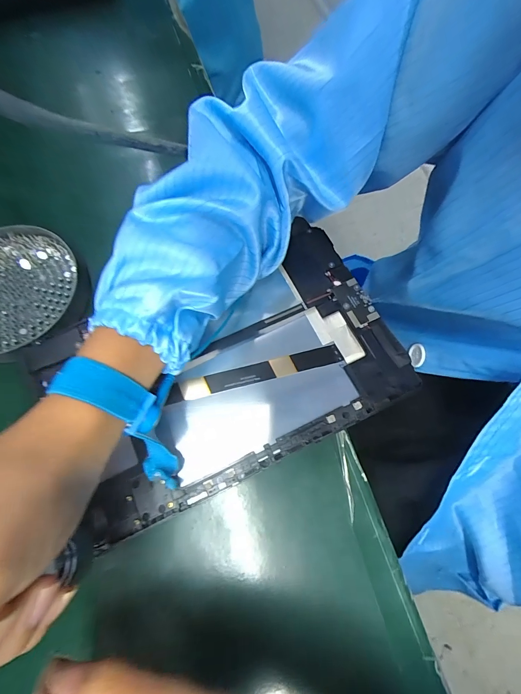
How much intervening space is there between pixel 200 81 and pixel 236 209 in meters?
0.294

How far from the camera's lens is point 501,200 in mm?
178

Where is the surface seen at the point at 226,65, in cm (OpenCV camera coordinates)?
(-10.9, -89.2, 104.2)

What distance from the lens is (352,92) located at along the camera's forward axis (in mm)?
175

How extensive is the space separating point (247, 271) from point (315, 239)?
0.077m

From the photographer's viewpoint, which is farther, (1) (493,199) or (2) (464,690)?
(2) (464,690)

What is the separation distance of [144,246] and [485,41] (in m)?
0.185

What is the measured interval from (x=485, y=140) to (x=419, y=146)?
3.2cm

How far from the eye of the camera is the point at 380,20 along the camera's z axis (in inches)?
6.17

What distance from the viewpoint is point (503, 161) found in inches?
6.63

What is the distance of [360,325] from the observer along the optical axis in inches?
9.39

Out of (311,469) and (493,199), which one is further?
(311,469)

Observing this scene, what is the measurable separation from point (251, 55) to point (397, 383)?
52.20 inches

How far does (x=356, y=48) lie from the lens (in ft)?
0.542

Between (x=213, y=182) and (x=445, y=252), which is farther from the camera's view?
(x=445, y=252)

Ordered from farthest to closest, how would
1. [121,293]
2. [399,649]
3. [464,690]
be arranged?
[464,690], [399,649], [121,293]

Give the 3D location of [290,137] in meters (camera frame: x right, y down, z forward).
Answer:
(0.019, -0.131, 0.205)

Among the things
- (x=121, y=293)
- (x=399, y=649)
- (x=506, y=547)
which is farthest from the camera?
(x=506, y=547)

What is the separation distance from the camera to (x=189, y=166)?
0.185 m

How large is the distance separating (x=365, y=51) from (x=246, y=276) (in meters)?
0.132

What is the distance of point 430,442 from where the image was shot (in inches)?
11.29

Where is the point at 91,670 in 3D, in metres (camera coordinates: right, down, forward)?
(-0.072, 0.138, 0.140)

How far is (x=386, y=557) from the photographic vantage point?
214 millimetres
